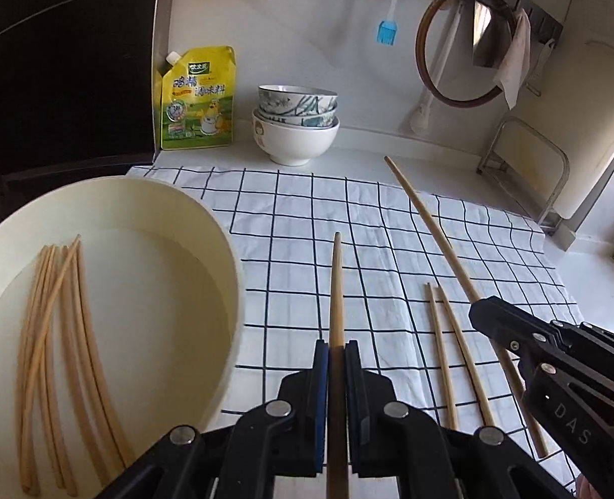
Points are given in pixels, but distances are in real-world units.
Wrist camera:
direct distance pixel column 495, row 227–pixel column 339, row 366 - 43.4 cm.
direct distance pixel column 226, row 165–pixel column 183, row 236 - 21.4 cm.
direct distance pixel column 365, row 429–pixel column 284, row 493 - 14.7 cm.
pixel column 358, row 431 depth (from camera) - 6.5 cm.
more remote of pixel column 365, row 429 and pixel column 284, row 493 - Pixel column 284, row 493.
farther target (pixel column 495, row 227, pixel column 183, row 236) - Pixel column 495, row 227.
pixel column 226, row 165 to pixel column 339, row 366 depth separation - 33.9 cm.
